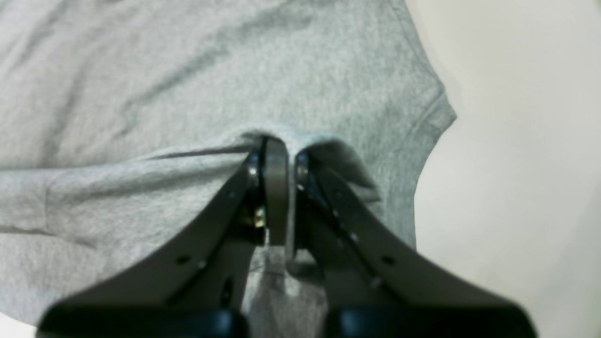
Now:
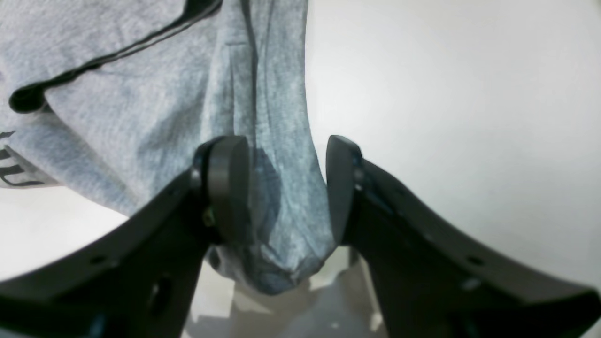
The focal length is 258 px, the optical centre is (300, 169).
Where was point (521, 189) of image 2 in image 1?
out of view
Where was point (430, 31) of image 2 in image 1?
[503, 254]
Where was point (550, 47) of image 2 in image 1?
[571, 274]
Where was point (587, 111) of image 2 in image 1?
[596, 315]
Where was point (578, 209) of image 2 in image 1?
out of view
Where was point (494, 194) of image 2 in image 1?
out of view
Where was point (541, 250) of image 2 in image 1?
out of view
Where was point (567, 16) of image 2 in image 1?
[577, 256]
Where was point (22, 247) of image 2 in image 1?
out of view
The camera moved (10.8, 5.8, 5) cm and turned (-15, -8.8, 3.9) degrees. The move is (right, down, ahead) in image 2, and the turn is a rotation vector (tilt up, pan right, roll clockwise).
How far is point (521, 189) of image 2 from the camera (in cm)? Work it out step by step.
In image 1: out of view, so can't triangulate
Depth by eye: about 9.6 cm
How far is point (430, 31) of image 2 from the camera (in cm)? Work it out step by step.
In image 1: (503, 254)
Lens distortion: small
With the camera's turn undone = (503, 254) rotated by (15, 8.8, -3.9) degrees = (568, 174)
Parallax in y = 174 - 31 = 143 px
Pixels from centre = 174 - 169 = 5 px
Depth = (focal length * move down - pixels from centre * move ahead) / parallax = (258 * 5.8 - 5 * 5) / 143 = (1496.4 - 25) / 143 = 1471.4 / 143 = 10.3 cm
